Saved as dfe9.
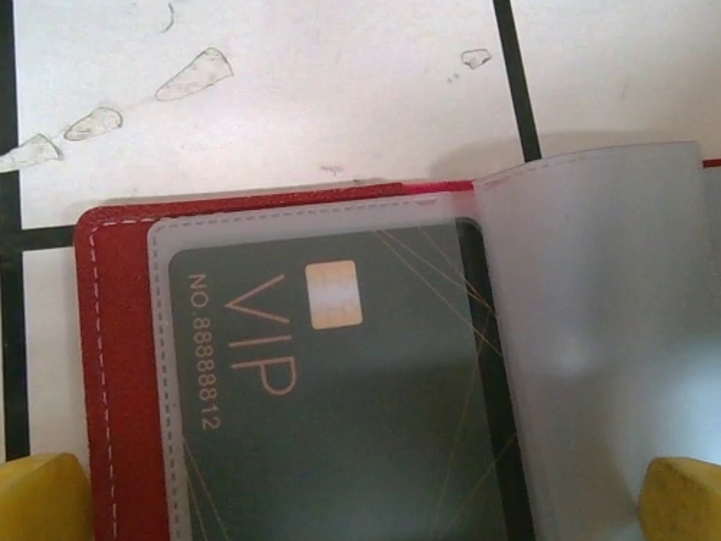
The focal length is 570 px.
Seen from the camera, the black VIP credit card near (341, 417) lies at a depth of 9.1 cm.
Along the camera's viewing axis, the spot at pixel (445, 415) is 9.4 cm out.
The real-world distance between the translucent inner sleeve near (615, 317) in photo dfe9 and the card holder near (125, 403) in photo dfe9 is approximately 8.2 cm.
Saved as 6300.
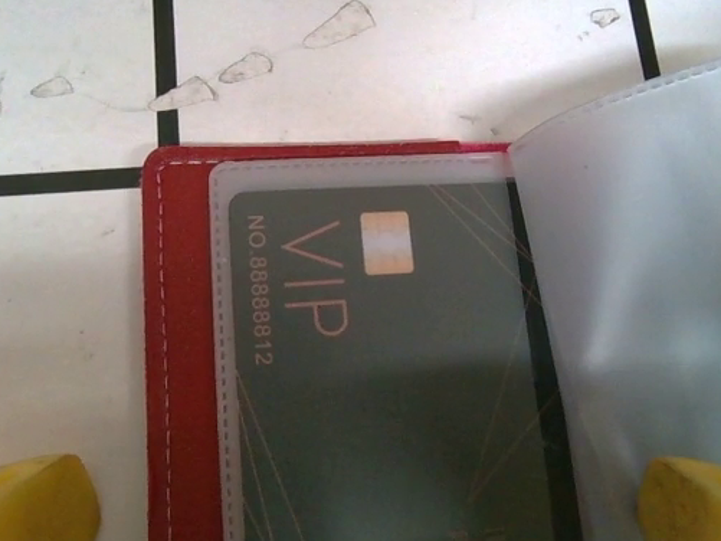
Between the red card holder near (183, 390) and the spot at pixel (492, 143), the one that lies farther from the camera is the spot at pixel (492, 143).
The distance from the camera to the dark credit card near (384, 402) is 9.3 cm.
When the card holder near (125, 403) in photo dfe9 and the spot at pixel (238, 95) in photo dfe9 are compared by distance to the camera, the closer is the card holder near (125, 403) in photo dfe9.
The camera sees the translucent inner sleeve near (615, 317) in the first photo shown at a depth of 9.8 cm.
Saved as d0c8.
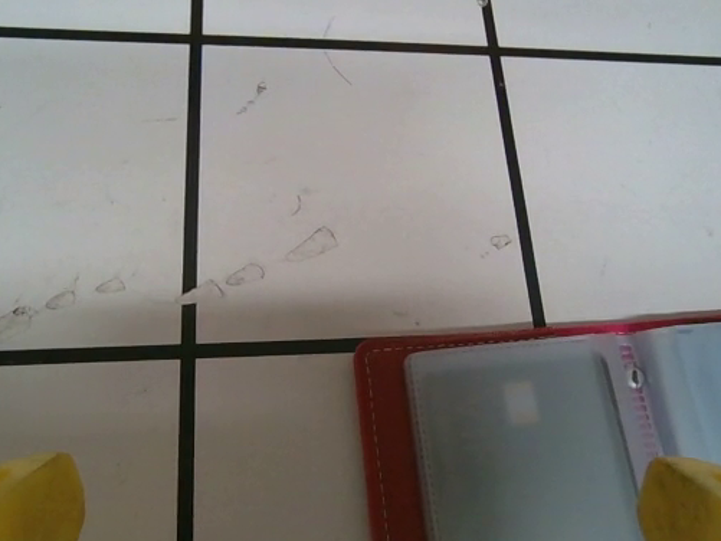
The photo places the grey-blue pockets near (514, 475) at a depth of 14.6 cm.
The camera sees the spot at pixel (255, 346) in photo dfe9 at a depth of 9.2 cm.
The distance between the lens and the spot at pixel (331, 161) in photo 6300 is 10.1 cm.
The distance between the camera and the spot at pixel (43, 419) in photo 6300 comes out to 9.4 cm.
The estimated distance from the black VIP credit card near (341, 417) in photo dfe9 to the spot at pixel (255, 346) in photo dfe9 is 1.8 cm.
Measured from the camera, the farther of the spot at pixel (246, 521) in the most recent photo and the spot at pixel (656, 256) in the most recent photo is the spot at pixel (656, 256) in the most recent photo.
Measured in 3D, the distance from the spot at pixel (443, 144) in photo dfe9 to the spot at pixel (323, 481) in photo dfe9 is 6.7 cm.
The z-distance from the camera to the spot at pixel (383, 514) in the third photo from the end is 8.9 cm.
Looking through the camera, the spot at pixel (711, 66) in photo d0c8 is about 21.0 cm away.
